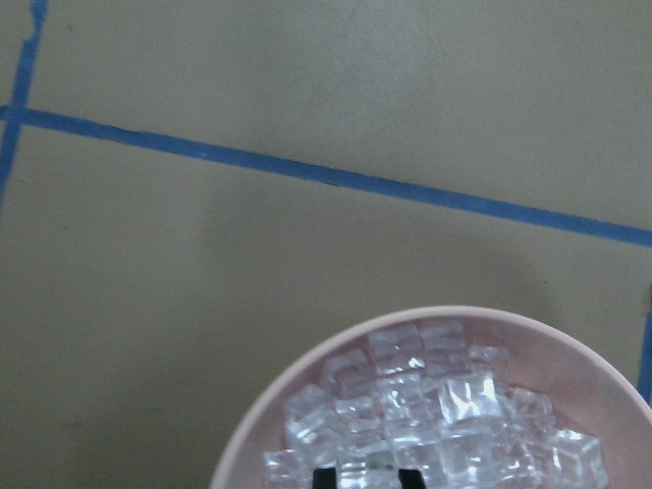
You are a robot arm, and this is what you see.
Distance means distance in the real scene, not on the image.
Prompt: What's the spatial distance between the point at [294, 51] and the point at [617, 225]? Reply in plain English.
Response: About 22.9 centimeters, straight-line.

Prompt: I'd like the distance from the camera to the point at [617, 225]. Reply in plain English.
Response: That's 29.5 centimeters.

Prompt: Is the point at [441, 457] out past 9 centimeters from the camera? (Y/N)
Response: Y

